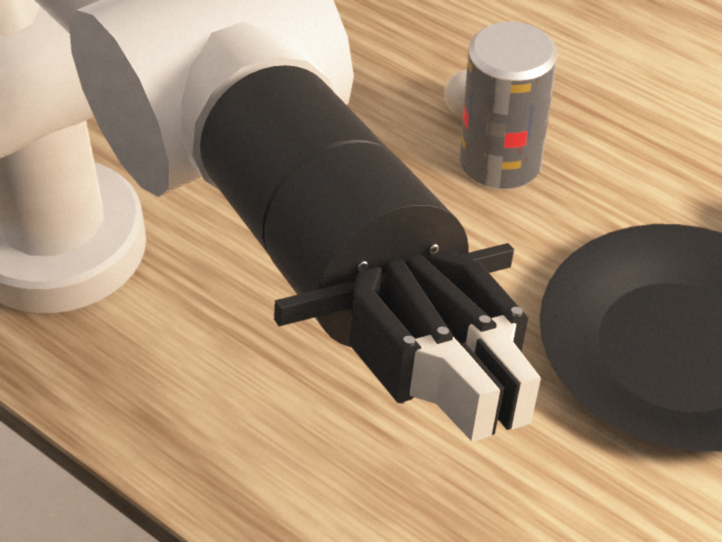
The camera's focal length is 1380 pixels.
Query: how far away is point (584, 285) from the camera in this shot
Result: 1.013 metres.
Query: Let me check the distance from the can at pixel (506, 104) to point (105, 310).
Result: 0.333 metres.
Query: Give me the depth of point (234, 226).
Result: 1.069 metres.
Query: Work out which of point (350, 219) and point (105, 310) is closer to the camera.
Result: Point (350, 219).
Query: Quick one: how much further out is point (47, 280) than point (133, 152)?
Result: 0.273 metres.
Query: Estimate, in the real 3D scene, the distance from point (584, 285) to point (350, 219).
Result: 0.484 metres.
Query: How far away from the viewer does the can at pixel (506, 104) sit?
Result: 1.022 metres.
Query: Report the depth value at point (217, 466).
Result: 0.925 metres.
